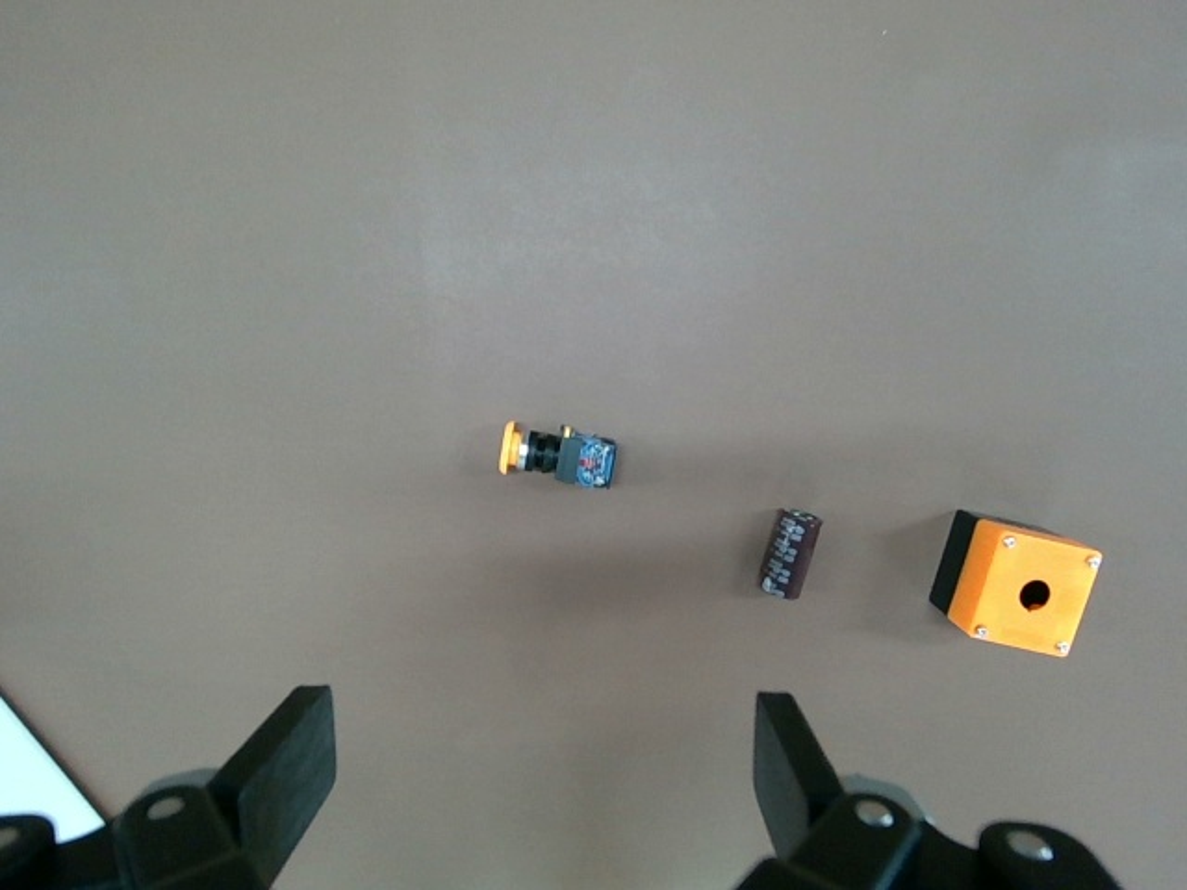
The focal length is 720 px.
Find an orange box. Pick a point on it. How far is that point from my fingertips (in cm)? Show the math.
Where the fingertips would meet: pixel (550, 709), depth ~ 16.4 cm
Orange box: pixel (1011, 584), depth ~ 48.0 cm
Forward = object depth - fingertip depth = 48.0 - 16.4 = 31.6 cm
Right of the fingertips ~ 29.0 cm
Down from the fingertips ~ 3.3 cm
Total distance = sqrt(forward**2 + right**2 + down**2) = sqrt(31.6**2 + 29.0**2 + 3.3**2) = 43.0 cm
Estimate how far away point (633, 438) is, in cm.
53.0
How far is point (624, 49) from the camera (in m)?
0.49
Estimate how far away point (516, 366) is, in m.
0.52
